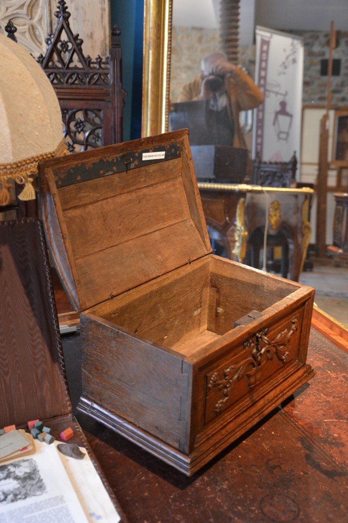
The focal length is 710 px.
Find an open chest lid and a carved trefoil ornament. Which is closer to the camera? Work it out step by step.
Open chest lid: pixel (122, 215), depth ≈ 158.3 cm
Carved trefoil ornament: pixel (253, 361), depth ≈ 142.0 cm
Comparison: 142.0 < 158.3
Answer: carved trefoil ornament
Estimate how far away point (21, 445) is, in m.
1.315
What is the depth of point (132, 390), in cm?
136.7
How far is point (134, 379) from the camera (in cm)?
135.5
